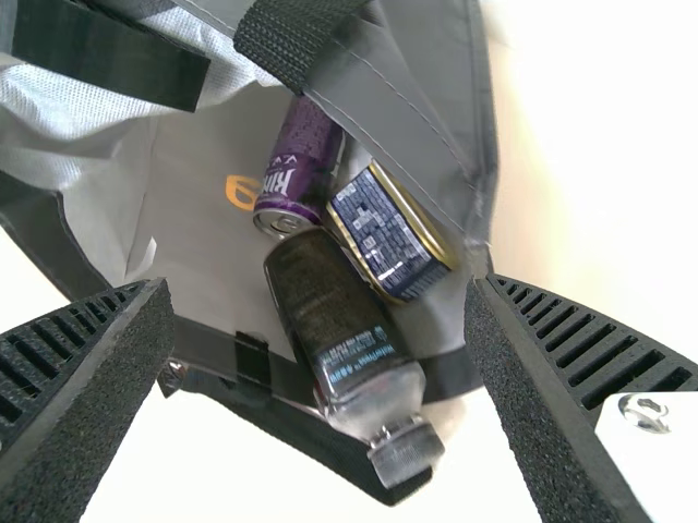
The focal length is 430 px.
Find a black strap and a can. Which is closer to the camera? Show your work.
Black strap: pixel (281, 35), depth ≈ 14.8 cm
Can: pixel (289, 206), depth ≈ 30.9 cm
Depths: 14.8 < 30.9
Closer to the camera: black strap
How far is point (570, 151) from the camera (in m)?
0.35
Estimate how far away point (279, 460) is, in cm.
28.6
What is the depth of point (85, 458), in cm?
7.3
